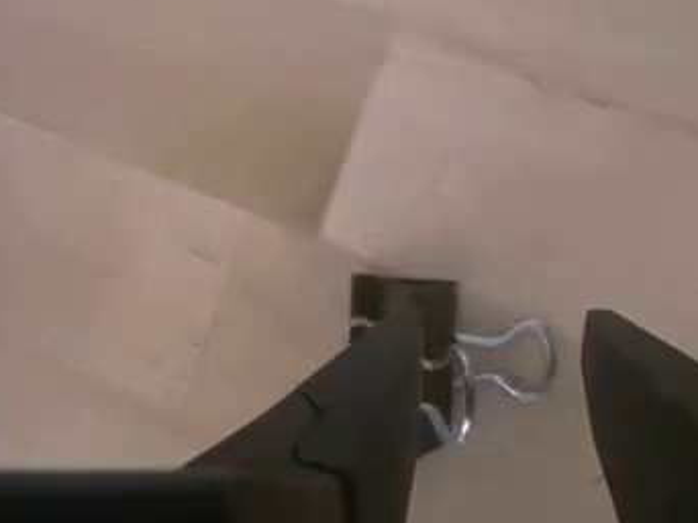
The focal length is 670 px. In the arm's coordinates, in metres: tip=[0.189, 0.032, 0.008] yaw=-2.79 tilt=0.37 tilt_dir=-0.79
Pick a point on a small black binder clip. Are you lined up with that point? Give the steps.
Small black binder clip: pixel (447, 344)
Going straight down, the gripper lands at: (520, 327)
Gap right in the image ≈ -0.014 m
Gap up in the image ≈ -0.003 m
Image right, in the arm's axes = (cos(yaw), sin(yaw)) = (cos(-2.79), sin(-2.79)) = (-0.939, -0.344)
Image up, in the arm's axes = (-sin(yaw), cos(yaw)) = (0.344, -0.939)
Move = gap right · image right + gap up · image up = -0.014 · (-0.939, -0.344) + (-0.003) · (0.344, -0.939) = (0.012, 0.008) m
Target = tip + move = (0.189, 0.032) + (0.012, 0.008) = (0.201, 0.040) m
Length of the move = √(0.012² + 0.008²) = 0.014 m
Lined up (within 0.02 m)? 0.014 < 0.02, so yes
